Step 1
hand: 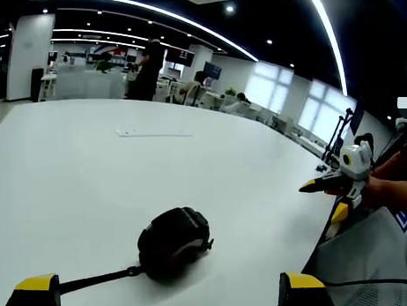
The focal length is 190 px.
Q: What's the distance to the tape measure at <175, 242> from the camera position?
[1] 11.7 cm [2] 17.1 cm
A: 2
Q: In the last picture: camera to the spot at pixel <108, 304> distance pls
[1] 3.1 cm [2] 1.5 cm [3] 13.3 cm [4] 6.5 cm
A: 3
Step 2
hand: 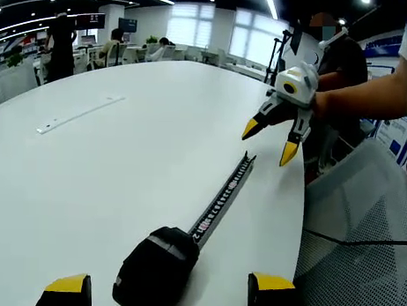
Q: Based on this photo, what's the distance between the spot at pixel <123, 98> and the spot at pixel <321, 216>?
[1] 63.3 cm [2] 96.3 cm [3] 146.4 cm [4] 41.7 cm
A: 1
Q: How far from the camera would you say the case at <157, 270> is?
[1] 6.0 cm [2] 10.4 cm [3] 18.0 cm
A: 2
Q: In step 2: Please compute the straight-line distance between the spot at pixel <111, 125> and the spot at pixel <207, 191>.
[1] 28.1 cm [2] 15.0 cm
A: 1
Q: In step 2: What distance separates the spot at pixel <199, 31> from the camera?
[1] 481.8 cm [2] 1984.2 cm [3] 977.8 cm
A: 1
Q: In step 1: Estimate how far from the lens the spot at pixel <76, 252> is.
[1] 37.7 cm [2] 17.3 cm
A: 2
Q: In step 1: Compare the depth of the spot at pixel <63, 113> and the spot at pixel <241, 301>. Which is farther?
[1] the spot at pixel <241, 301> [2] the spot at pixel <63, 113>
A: 2
